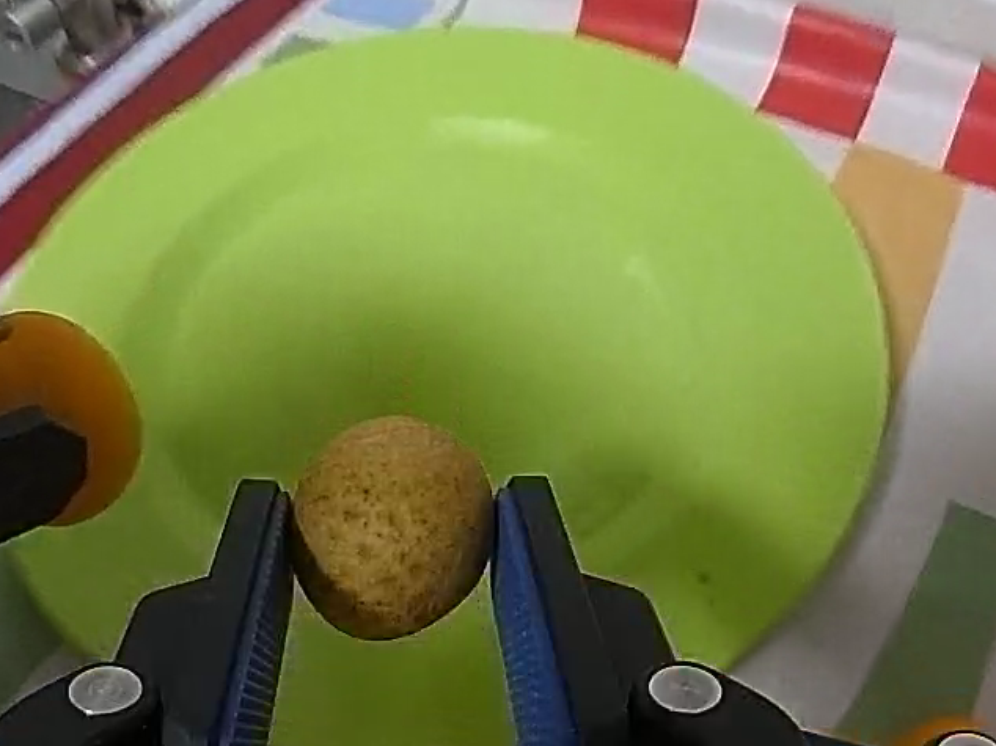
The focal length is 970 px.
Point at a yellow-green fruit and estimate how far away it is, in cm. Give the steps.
Position in the image: (390, 511)
Endpoints: (392, 416), (392, 638)
Size in the image = 638 - 416 = 222 px
True size ≈ 2.8 cm
Depth = focal length * true size / size in the image = 970 * 2.8 / 222 = 12.2 cm
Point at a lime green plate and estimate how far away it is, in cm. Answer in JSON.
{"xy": [547, 248], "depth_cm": 25.0}
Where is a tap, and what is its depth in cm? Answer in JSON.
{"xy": [76, 7], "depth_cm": 36.9}
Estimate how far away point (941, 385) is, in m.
0.209
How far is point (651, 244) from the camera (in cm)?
24.2
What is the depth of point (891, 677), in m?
0.164
